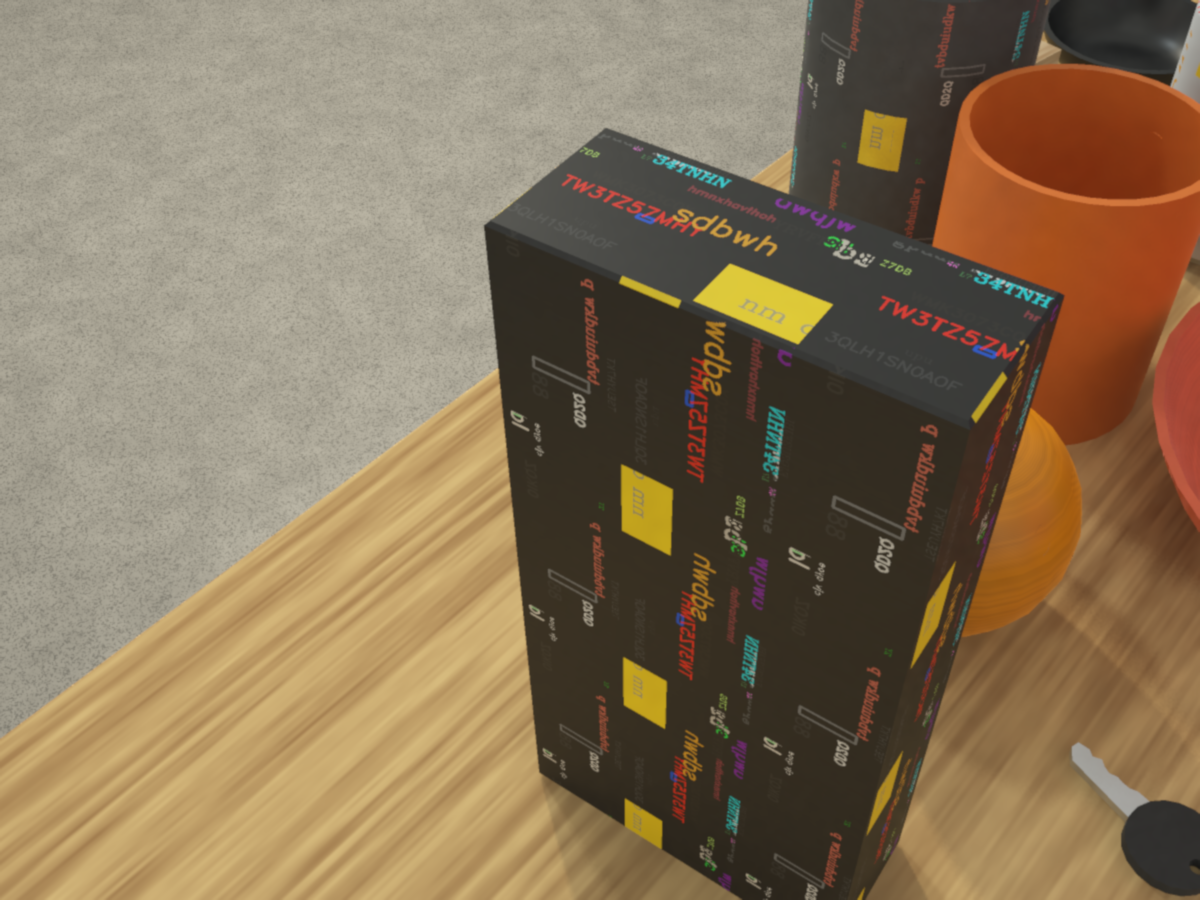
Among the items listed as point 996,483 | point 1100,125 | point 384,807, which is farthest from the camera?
point 1100,125

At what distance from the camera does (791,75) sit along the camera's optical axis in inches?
90.22

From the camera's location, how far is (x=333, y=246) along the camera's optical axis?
1.971 meters

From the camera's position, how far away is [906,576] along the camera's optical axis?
0.208 m

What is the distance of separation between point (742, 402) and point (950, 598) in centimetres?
5.8

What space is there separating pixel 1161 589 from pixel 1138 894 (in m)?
0.099

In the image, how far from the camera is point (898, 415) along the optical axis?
0.187 m

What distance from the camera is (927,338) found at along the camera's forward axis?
0.193 metres

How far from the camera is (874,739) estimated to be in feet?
0.792

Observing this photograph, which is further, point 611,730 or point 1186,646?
point 1186,646

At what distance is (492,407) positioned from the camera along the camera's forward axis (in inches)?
17.33

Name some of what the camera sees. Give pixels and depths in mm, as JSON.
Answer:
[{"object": "box", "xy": [747, 502], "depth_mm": 220}, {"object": "bowl", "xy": [1121, 34], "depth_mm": 594}]

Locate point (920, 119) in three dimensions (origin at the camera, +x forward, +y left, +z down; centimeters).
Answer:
(43.0, -10.6, -10.9)

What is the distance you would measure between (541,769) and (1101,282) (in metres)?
0.209

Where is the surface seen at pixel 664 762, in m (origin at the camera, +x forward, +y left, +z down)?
(0.297, -0.015, 0.071)

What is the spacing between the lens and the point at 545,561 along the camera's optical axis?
27.3cm

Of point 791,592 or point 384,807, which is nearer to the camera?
point 791,592

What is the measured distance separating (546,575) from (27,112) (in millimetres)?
2290
